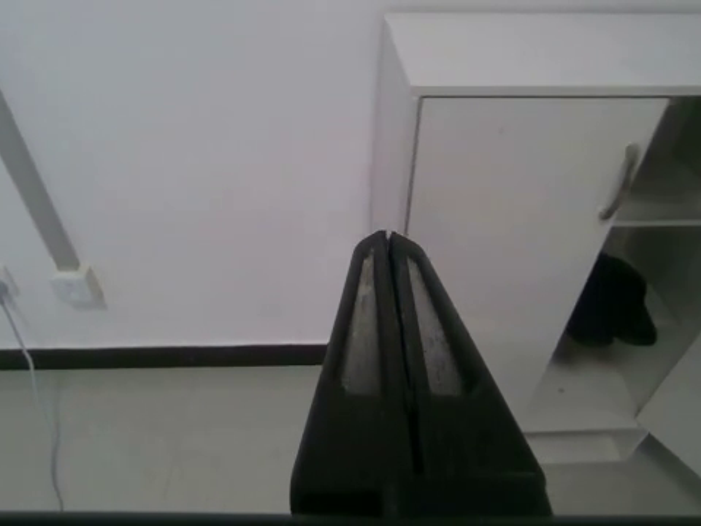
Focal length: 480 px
What distance separates the point at (186, 218) from the camera?
A) 0.816 m
B) 1.731 m
C) 1.189 m
D) 2.522 m
=> A
Along the viewing direction, how far away is the point at (581, 190)?
A) 1.170 m
B) 0.756 m
C) 0.489 m
D) 1.810 m
=> C
Is the point at (593, 314) more than 1 m from where the picture was taken?
A) No
B) Yes
=> A
Depth estimate for the point at (206, 314), please.
A) 0.657 m
B) 0.977 m
C) 0.442 m
=> B
